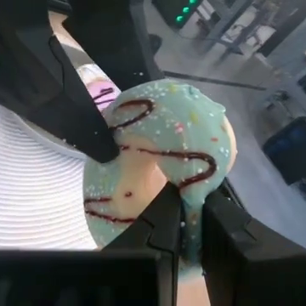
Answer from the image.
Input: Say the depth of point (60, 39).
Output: In camera coordinates, point (60, 39) has a depth of 41.4 centimeters.
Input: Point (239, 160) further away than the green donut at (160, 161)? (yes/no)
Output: Yes
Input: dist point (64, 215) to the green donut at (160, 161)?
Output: Straight-line distance, point (64, 215) to the green donut at (160, 161): 20.8 centimeters.
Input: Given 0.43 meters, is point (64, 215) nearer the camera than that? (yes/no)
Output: Yes
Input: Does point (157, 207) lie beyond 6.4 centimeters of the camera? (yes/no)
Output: Yes
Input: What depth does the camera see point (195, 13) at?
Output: Point (195, 13) is at a depth of 352.6 centimeters.
